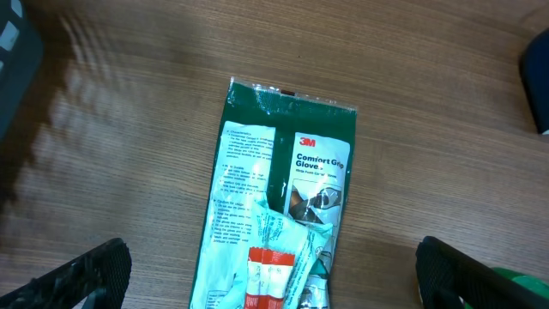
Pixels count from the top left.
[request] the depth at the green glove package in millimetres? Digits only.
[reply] 267
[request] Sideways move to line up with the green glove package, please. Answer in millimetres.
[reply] right 5
